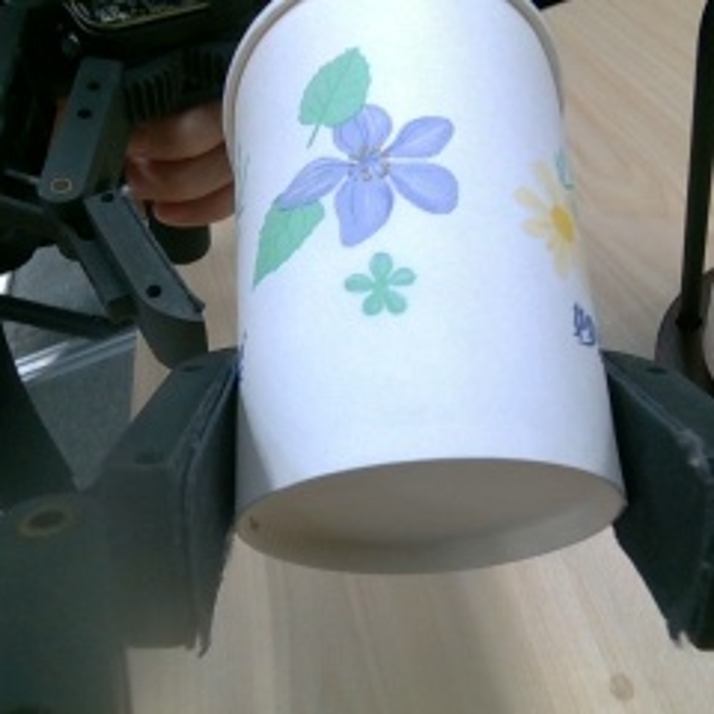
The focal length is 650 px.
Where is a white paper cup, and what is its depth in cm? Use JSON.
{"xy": [426, 456], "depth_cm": 6.8}
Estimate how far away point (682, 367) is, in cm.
21.7
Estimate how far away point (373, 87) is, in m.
0.083
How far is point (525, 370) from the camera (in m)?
0.074
